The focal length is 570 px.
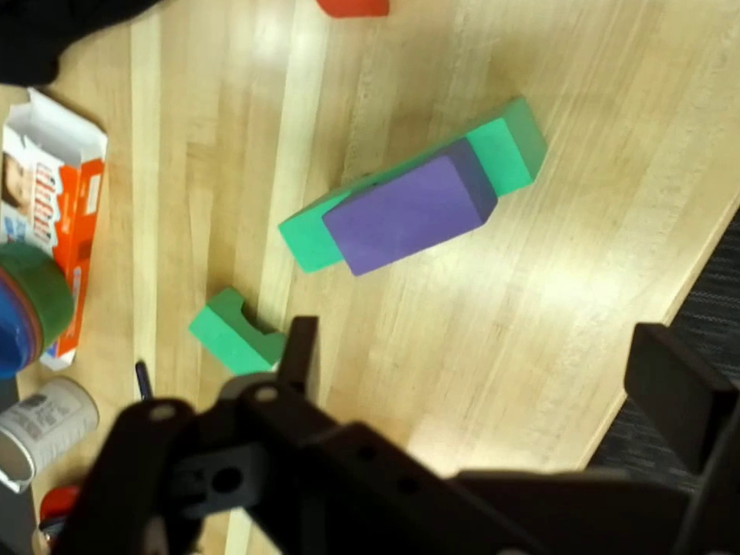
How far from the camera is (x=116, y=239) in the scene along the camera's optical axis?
507mm

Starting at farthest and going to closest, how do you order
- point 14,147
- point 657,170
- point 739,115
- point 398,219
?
point 14,147
point 657,170
point 739,115
point 398,219

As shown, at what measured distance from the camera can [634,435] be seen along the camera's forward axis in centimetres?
155.6

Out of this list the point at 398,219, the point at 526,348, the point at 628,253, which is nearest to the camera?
the point at 398,219

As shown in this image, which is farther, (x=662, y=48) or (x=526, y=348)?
(x=526, y=348)

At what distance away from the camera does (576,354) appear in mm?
390

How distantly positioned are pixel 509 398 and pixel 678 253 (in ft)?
0.522

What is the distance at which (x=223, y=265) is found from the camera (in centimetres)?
48.1

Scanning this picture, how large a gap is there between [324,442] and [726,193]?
316mm

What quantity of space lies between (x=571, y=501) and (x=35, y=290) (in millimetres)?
514

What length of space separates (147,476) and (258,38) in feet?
1.172

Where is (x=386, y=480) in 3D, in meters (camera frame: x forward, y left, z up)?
(0.084, -0.002, -0.030)

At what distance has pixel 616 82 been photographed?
31.5 centimetres

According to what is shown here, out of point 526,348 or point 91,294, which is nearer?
point 526,348

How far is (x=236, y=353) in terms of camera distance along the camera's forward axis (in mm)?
462

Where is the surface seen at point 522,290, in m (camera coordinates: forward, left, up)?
(0.387, -0.104, -0.009)

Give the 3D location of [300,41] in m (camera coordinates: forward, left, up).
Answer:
(0.376, 0.046, 0.157)

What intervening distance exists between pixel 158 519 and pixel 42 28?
1.421ft

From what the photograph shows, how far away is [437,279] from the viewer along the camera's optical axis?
1.340 ft

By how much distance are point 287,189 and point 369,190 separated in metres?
0.161

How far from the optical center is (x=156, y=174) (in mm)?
466

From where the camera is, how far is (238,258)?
0.472 m

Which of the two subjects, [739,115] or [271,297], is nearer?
[739,115]
